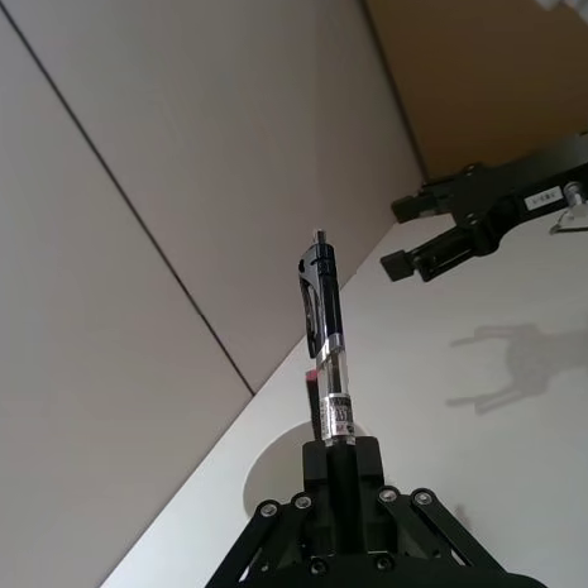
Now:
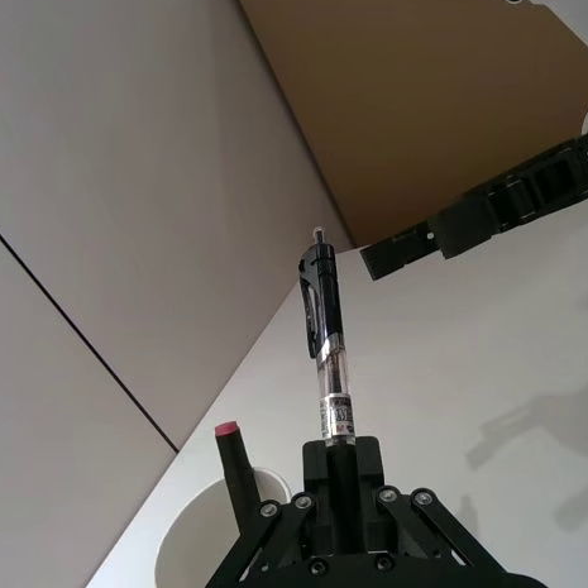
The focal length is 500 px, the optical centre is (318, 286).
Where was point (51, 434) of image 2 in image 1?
[146, 363]
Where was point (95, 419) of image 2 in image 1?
[184, 354]
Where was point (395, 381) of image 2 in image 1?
[476, 351]
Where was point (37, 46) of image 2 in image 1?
out of view
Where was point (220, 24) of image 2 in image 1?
out of view
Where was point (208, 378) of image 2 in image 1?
[287, 329]
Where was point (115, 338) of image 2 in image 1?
[207, 281]
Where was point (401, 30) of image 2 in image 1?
out of view
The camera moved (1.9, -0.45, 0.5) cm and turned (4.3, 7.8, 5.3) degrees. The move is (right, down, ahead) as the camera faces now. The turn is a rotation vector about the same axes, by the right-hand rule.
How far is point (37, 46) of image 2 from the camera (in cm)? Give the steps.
In image 1: out of view, so can't triangulate
Depth: about 49.9 cm
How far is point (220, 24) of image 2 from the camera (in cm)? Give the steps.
In image 1: out of view, so can't triangulate
Depth: about 75.7 cm
